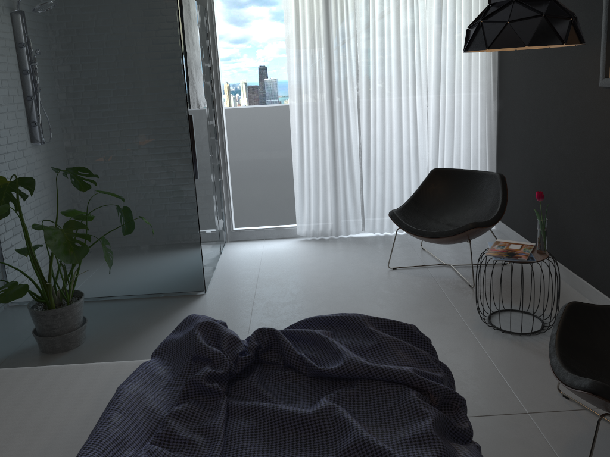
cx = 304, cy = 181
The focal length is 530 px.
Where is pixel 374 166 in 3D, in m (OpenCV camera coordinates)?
(0.63, -0.14, 4.75)

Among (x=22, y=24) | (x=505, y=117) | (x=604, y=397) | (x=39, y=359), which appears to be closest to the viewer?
(x=604, y=397)

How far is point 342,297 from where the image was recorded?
3.57 metres

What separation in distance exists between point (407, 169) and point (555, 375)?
9.64 feet

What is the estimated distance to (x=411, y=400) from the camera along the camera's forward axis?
1.47 metres

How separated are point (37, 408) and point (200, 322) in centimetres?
61

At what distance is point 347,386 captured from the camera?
5.25 ft

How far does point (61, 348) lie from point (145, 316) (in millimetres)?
556

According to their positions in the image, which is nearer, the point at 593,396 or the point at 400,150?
the point at 593,396

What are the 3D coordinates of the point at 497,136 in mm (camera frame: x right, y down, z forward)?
(1727, -405, 4729)

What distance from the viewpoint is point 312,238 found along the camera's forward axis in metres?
4.88

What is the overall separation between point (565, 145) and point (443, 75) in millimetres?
1393

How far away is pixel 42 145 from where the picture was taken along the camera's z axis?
3.53 meters

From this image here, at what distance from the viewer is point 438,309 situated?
3.31 meters

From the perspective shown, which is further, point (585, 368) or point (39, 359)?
point (39, 359)

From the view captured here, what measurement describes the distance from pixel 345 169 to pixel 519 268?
168cm

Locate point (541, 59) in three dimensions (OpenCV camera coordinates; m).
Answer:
(1.71, -0.89, 3.80)

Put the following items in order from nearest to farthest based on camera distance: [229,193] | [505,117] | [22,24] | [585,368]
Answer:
1. [585,368]
2. [22,24]
3. [505,117]
4. [229,193]

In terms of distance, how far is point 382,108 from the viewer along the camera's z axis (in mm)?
4630

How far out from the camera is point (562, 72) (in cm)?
352

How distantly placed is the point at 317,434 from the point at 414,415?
269 millimetres

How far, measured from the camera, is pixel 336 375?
1.60 meters

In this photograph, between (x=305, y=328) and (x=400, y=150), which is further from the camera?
(x=400, y=150)
